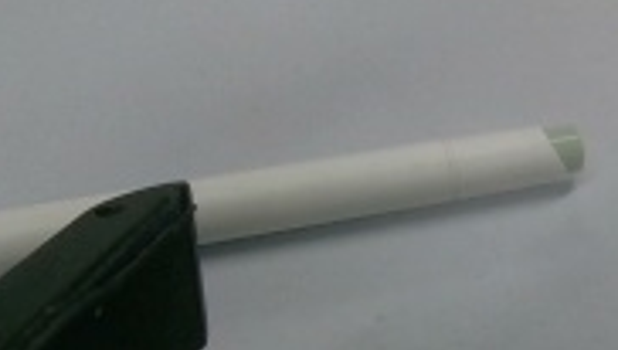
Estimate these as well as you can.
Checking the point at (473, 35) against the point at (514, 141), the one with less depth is the point at (514, 141).
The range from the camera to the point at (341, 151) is 16.4 centimeters.
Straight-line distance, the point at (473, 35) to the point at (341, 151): 4.8 centimeters.
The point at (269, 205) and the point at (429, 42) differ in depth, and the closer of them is the point at (269, 205).
